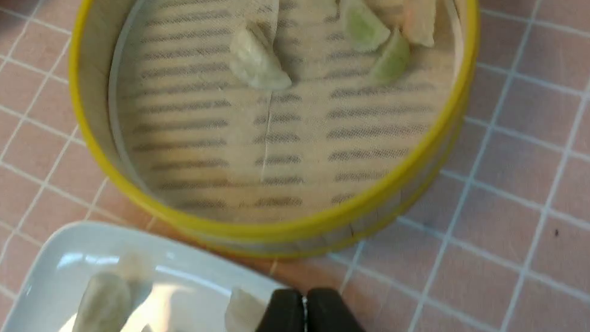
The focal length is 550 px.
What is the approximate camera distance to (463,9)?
0.333 m

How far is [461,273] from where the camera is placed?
0.338 m

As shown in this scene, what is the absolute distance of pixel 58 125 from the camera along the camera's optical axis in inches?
16.85

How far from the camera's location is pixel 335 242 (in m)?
0.333

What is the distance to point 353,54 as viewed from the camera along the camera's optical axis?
0.365 metres

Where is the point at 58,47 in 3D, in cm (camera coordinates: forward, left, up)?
(45.4, 19.5, 9.7)

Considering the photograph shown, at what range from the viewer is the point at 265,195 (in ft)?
1.136

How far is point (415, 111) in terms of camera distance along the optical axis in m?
0.338

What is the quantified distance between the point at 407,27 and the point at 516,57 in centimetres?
8.4

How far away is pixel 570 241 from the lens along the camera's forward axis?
1.094 ft

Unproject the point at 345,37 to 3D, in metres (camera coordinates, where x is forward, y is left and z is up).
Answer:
(0.370, -0.034, 0.086)

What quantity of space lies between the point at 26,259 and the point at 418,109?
0.963 ft

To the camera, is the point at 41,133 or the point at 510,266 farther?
the point at 41,133

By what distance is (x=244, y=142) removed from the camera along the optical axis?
364 millimetres

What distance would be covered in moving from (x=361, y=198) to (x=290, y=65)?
12.4 centimetres

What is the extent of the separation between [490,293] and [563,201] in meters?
0.074

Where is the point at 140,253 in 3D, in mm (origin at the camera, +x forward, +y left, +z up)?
(364, 103, -59)

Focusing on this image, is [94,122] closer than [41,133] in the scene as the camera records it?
Yes

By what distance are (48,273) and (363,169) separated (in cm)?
22.3

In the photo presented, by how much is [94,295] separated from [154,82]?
15.3 centimetres

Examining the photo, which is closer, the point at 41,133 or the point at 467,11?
the point at 467,11
